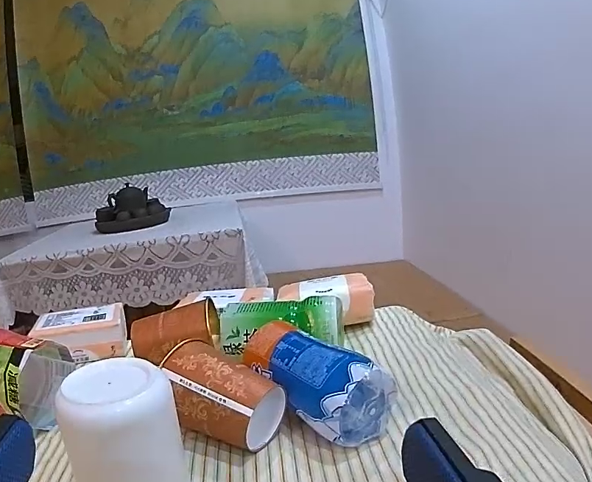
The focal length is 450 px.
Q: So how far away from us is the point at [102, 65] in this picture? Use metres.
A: About 1.652 m.
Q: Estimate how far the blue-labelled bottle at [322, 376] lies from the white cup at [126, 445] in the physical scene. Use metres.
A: approx 0.147 m
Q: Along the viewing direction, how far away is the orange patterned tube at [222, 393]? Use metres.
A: Approximately 0.306 m.
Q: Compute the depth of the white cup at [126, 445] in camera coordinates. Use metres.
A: 0.212 m from the camera.
